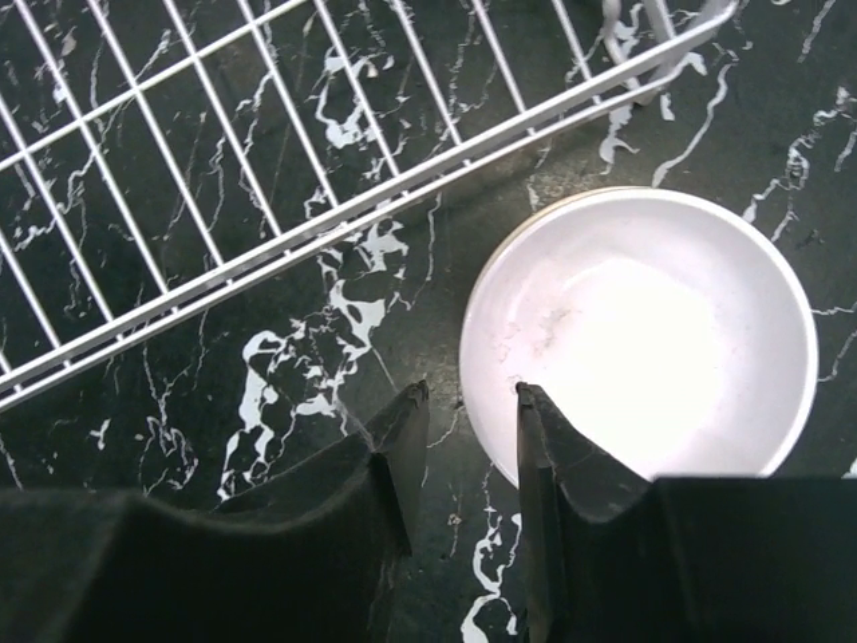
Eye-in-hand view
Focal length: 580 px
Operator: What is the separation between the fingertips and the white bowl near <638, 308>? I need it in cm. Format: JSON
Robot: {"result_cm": 7.1}
